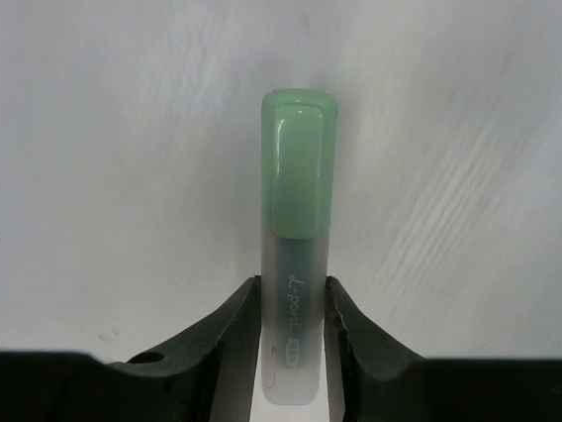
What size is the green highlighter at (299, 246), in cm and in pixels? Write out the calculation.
True size ≈ 11.6 cm
Edges: (299, 89), (299, 403)
Apparent size = 403 − 89 = 314 px
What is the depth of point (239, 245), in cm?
18.0
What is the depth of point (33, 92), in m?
0.15
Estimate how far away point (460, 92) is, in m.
0.15
